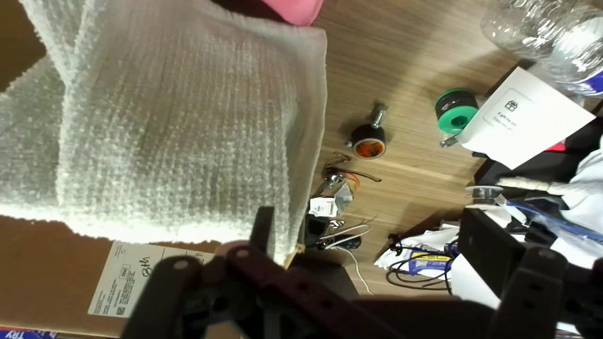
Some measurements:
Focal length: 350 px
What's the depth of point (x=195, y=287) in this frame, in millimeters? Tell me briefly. Point (x=195, y=287) has a depth from the camera of 102 mm.
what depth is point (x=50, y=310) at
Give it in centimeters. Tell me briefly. The estimated depth of point (x=50, y=310) from the camera is 44.3 cm.
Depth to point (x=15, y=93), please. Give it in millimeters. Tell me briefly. The range from the camera to point (x=15, y=93) is 186 mm.
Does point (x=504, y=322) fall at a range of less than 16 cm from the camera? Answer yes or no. Yes
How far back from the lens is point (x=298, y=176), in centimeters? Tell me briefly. The distance from the camera to point (x=298, y=176) is 22.5 cm.
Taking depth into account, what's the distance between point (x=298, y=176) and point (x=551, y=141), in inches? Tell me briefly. The segment joining point (x=298, y=176) and point (x=551, y=141) has a length of 13.2 in.
